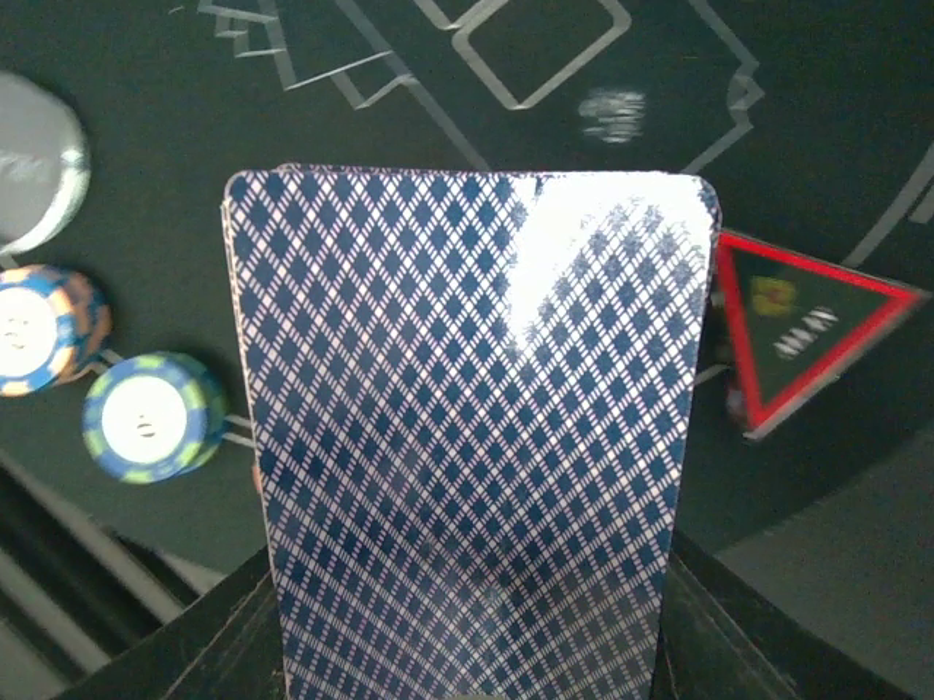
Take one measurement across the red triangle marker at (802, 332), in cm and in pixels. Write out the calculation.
True size ≈ 5.2 cm
Opposite edges: (773, 429), (824, 262)
Size in the image = sqrt((824 - 773)^2 + (429 - 262)^2) = 175 px
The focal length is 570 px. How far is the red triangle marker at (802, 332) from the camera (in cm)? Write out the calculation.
Depth = focal length * true size / size in the image = 570 * 5.2 / 175 = 16.9 cm
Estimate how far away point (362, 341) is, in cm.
6.9
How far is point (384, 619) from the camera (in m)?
0.079
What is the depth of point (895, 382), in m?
0.175
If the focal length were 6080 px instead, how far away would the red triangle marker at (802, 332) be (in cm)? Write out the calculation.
Depth = focal length * true size / size in the image = 6080 * 5.2 / 175 = 180.7 cm
